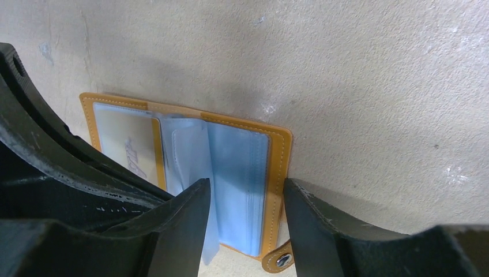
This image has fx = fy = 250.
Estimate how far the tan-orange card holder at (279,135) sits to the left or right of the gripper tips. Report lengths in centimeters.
1.9 to the right
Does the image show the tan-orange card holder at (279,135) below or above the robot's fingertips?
above
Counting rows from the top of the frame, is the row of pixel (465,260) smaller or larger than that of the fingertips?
larger
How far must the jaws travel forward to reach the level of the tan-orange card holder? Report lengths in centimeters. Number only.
1.5
